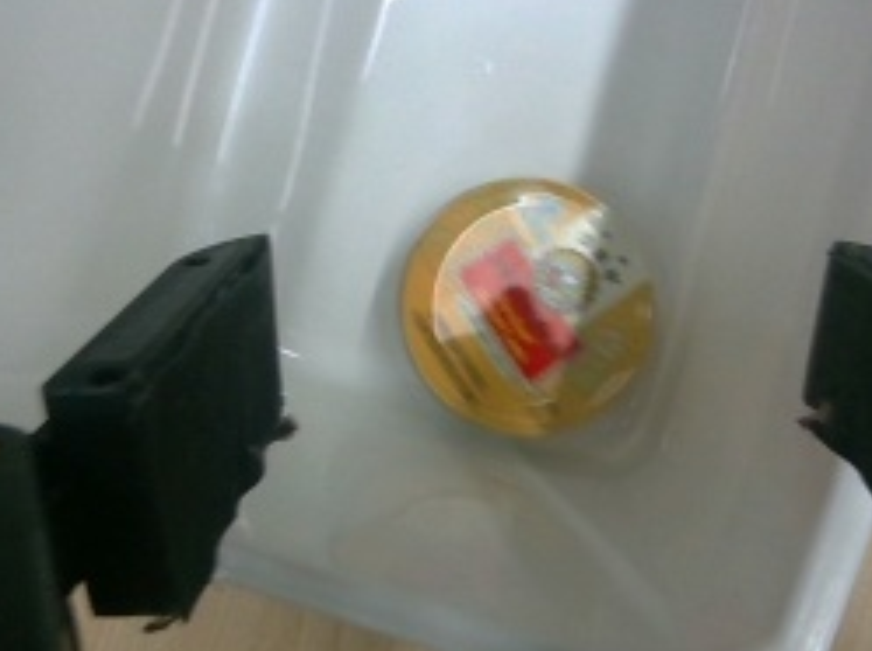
<question>What's the actual width across the round gold candy tin at pixel (530, 299)?
[A] 36 mm [B] 155 mm [C] 75 mm [D] 319 mm</question>
<answer>C</answer>
